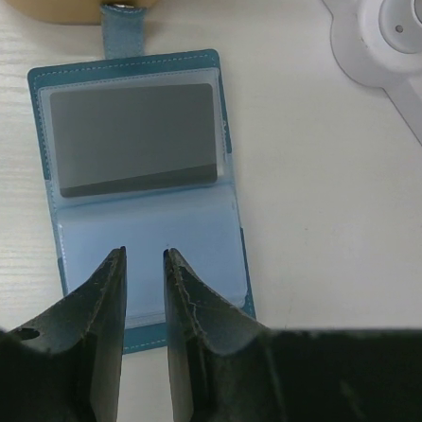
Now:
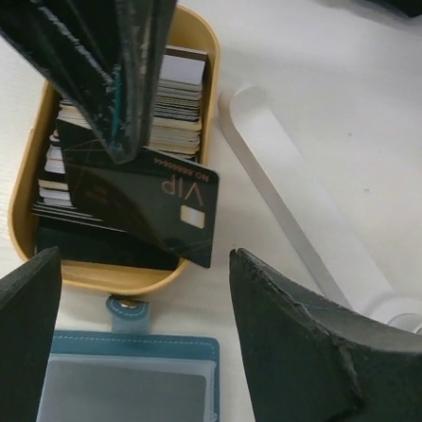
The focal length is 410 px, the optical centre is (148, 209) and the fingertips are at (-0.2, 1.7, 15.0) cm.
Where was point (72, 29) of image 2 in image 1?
out of view
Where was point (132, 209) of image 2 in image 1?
out of view
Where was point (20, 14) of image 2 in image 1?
out of view
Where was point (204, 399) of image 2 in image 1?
[213, 106]
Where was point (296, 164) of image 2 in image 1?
out of view
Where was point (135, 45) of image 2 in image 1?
out of view
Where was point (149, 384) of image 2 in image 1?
[158, 99]
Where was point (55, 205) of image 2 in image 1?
out of view
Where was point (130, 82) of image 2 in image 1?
out of view
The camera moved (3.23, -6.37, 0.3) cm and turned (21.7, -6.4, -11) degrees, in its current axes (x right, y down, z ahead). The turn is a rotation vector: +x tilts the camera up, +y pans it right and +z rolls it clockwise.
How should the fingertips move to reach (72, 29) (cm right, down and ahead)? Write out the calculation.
Match in image 1: out of view, so can't triangulate
Depth ≈ 13.8 cm
Right of the camera = (x − centre x) × depth / focal length = (72 − 148) × 13.8 / 410 = -2.6 cm
Down from the camera = (y − centre y) × depth / focal length = (29 − 209) × 13.8 / 410 = -6.1 cm
From the fingertips = (right, down, depth) − fingertips = (-2.6, -6.1, 13.8) − (-0.2, 1.7, 15.0) = (-2.4, -7.8, -1.2) cm
Between the fingers? no
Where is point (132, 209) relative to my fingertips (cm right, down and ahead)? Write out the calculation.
Match in image 1: out of view, so can't triangulate
Depth ≈ 19.8 cm
Right of the camera = (x − centre x) × depth / focal length = (132 − 148) × 19.8 / 410 = -0.8 cm
Down from the camera = (y − centre y) × depth / focal length = (209 − 209) × 19.8 / 410 = 0.0 cm
From the fingertips = (right, down, depth) − fingertips = (-0.8, 0.0, 19.8) − (-0.2, 1.7, 15.0) = (-0.6, -1.7, 4.8) cm
Between the fingers? no
